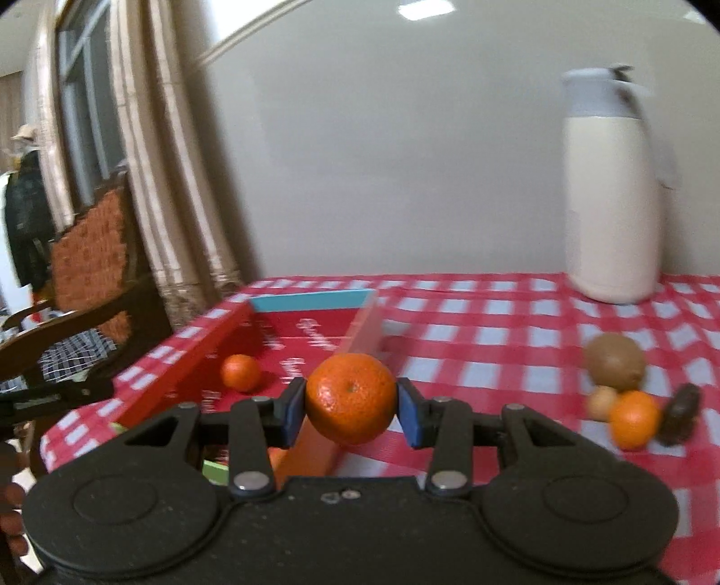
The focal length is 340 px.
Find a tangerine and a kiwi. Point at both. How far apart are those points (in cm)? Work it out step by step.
Tangerine: pixel (352, 398), depth ≈ 11.8 cm
Kiwi: pixel (615, 361), depth ≈ 18.0 cm
Offset across the image ≈ 18.6 cm
Depth offset = 18.0 − 11.8 = 6.2 cm
Distance = √(offset across the image² + depth offset²) = √(18.6² + 6.2²) = 19.6 cm
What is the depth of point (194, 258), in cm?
67.4
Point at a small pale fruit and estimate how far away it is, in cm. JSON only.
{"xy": [602, 404], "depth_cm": 17.1}
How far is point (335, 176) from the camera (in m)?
0.549
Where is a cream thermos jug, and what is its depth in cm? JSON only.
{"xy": [612, 189], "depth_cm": 24.4}
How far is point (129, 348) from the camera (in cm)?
73.6
